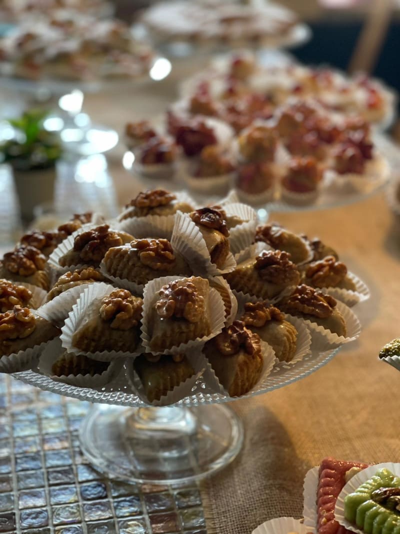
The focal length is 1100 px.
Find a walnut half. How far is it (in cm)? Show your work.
Position in the image: (121, 310)
Endpoints: (101, 303), (141, 316)
Size in the image = sqrt((141 - 101)**2 + (316 - 303)**2) = 42 px
True size ~ 2.4 cm
Depth = focal length * true size / size in the image = 1100 * 2.4 / 42 = 62.9 cm
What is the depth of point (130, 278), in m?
0.674
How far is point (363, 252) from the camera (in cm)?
103.8
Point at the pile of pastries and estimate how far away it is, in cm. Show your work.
Position in the image: (260, 149)
Endpoints: (125, 136), (385, 160)
Size in the image = sqrt((385 - 125)**2 + (160 - 136)**2) = 261 px
True size ~ 24.2 cm
Depth = focal length * true size / size in the image = 1100 * 24.2 / 261 = 102.0 cm
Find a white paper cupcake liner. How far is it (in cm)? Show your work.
Position in the image: (197, 342)
Endpoints: (143, 310), (224, 321)
Size in the image = sqrt((224 - 143)**2 + (321 - 310)**2) = 82 px
True size ~ 4.9 cm
Depth = focal length * true size / size in the image = 1100 * 4.9 / 82 = 65.7 cm
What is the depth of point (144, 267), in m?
0.673
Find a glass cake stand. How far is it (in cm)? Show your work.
Position in the image: (168, 427)
Endpoints: (80, 438), (338, 350)
Size in the image = sqrt((338 - 80)**2 + (438 - 350)**2) = 273 px
True size ~ 18.8 cm
Depth = focal length * true size / size in the image = 1100 * 18.8 / 273 = 75.8 cm
